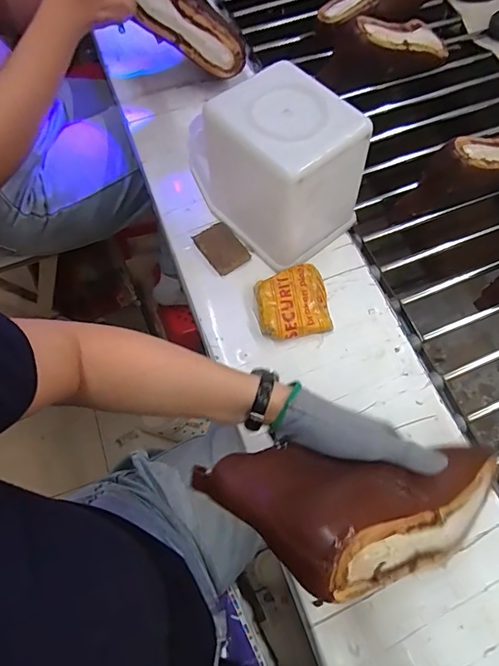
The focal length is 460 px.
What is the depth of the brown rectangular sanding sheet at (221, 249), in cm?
60.2
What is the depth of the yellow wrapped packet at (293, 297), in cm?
56.4
